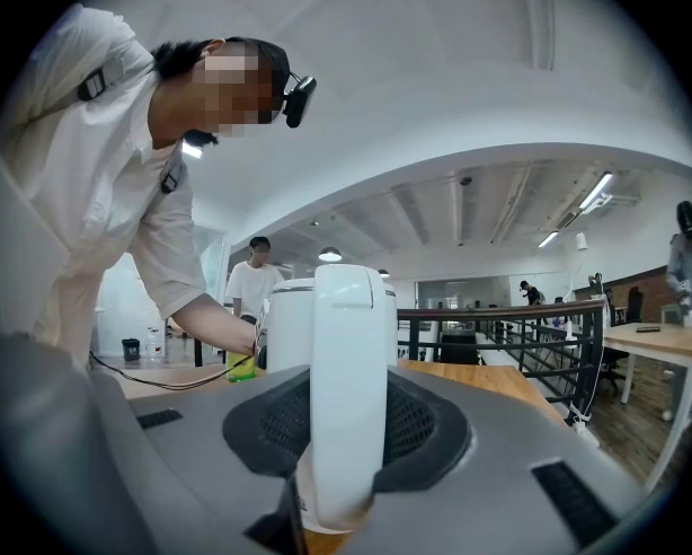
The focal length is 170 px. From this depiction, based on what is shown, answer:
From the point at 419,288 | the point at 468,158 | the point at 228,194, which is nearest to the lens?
the point at 468,158

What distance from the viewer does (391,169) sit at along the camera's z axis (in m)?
1.33

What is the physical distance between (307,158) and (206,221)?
2276 millimetres

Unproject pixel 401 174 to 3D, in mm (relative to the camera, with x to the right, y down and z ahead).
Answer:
(498, -924, 1355)

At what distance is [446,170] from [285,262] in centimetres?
593.4

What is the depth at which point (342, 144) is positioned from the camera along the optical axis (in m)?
1.77

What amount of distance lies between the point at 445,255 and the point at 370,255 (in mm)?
2940

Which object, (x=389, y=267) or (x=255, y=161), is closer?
(x=255, y=161)

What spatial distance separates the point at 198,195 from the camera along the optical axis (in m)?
2.51

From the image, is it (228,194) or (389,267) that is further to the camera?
(389,267)

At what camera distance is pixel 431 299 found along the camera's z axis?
18.375 ft

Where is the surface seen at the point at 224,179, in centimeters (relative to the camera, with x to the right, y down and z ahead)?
(-257.3, -209.0, 289.8)

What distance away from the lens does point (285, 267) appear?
6146mm

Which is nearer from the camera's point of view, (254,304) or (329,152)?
(254,304)

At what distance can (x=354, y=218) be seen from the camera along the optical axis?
469.9cm

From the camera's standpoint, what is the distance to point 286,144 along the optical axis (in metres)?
2.43

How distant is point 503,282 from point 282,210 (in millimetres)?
6471

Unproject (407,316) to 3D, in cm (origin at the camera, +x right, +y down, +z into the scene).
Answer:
(41.3, 26.1, 109.1)

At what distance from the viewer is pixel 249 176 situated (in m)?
3.06

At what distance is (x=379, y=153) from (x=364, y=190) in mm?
388

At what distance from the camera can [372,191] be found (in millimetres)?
1610

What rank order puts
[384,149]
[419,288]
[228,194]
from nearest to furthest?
[384,149] → [228,194] → [419,288]

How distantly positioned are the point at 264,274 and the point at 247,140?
260.6 centimetres
